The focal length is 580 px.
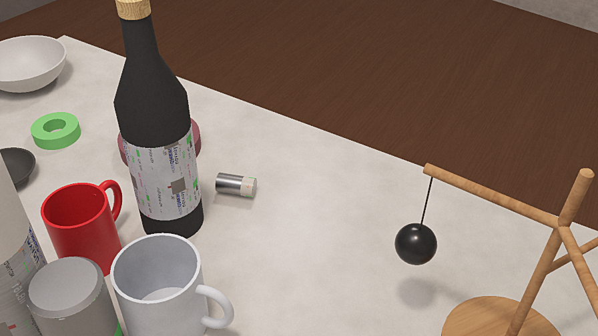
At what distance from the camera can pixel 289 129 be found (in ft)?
2.879

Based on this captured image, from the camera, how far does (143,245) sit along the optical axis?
59.7 cm

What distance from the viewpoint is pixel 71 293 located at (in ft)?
1.652

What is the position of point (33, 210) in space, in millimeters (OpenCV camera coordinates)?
(-339, 54, 744)

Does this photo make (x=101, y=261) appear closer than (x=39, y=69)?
Yes

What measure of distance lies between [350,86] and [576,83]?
104.2 cm

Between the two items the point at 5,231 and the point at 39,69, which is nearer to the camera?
the point at 5,231

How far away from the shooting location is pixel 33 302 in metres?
0.496

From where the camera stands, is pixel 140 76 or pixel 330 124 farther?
pixel 330 124

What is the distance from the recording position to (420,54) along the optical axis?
2.836 meters

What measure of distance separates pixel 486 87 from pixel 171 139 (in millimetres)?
2270

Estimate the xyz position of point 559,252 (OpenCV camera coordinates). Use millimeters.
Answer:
(316, 102, 705)

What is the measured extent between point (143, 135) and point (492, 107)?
217.8 centimetres

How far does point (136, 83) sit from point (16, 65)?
0.524 metres

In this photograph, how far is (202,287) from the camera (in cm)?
56.1

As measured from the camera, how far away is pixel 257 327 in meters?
0.621

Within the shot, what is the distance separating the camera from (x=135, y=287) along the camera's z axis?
620 mm
